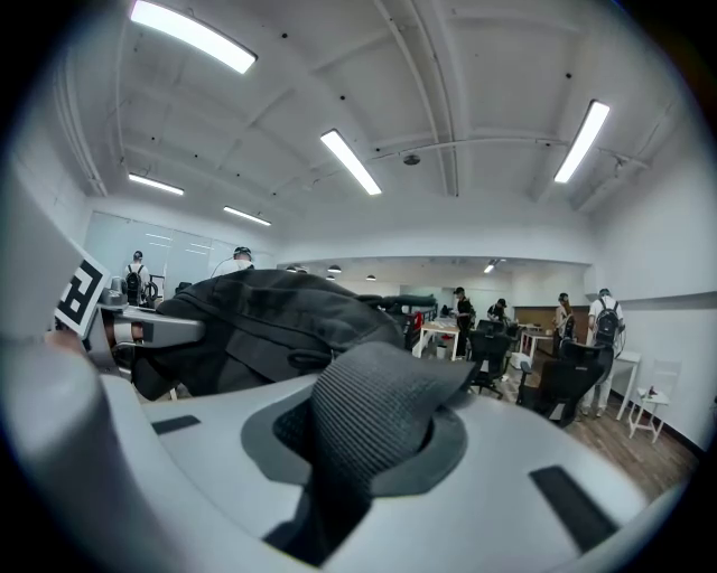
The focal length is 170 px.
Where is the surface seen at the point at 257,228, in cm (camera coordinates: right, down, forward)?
(-325.1, -181.8, 461.6)

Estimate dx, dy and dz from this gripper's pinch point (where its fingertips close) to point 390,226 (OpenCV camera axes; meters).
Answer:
(0.632, -1.376, 3.429)

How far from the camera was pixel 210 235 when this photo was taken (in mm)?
3600

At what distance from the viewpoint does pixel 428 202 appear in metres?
3.171

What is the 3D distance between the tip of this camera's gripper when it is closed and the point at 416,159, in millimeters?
2207

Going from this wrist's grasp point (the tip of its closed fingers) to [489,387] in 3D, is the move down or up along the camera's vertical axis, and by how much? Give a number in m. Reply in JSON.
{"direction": "down", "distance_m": 1.386}

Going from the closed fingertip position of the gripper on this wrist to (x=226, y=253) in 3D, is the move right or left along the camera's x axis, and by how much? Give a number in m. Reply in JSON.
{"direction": "left", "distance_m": 3.894}

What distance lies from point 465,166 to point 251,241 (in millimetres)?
5647

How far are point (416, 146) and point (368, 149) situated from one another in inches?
31.08

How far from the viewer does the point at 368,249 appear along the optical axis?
374.7cm

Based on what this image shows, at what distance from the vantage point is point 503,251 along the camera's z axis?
2.426 m

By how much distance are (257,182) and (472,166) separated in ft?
15.007

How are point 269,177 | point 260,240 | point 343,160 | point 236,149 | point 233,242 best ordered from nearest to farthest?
1. point 343,160
2. point 236,149
3. point 269,177
4. point 233,242
5. point 260,240

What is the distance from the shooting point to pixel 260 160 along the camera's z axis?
2.649 m

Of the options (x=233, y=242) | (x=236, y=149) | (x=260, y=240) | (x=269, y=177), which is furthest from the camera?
(x=260, y=240)

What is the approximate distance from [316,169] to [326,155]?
0.504m

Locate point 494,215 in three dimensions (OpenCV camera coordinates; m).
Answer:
(2.474, -1.341, 2.534)

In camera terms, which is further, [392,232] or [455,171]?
[392,232]

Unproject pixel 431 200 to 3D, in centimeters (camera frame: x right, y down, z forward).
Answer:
(145.3, -179.4, 313.7)

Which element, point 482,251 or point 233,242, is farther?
point 233,242

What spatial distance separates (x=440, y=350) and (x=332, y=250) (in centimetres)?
360.6

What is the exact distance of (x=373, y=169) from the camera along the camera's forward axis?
2823mm

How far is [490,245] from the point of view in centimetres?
255.7

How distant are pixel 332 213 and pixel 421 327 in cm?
367.9

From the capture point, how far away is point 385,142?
2.177m

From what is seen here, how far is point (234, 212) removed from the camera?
3.114 metres

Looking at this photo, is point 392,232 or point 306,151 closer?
point 306,151
